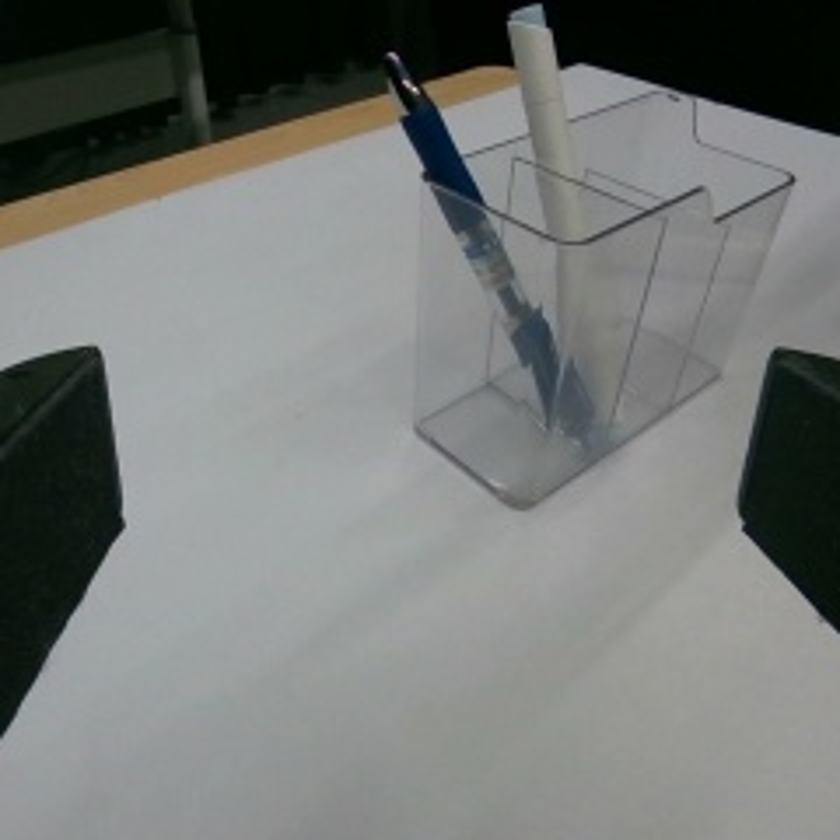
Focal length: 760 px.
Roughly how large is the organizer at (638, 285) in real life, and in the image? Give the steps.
Physical size ~ 14.9 cm
Edges: (418, 390), (748, 159)
Size in pixels = sqrt((748 - 418)**2 + (390 - 159)**2) = 403 px
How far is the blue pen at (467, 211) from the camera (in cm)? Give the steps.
Physical size ~ 12.9 cm
Edges: (389, 58), (580, 432)
Size in pixels = sqrt((580 - 389)**2 + (432 - 58)**2) = 420 px
Distance = focal length * physical size / size in pixels = 760 * 12.9 / 420 = 23.3 cm
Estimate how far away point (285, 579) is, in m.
0.245
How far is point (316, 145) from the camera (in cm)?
56.9
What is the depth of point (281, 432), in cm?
29.7
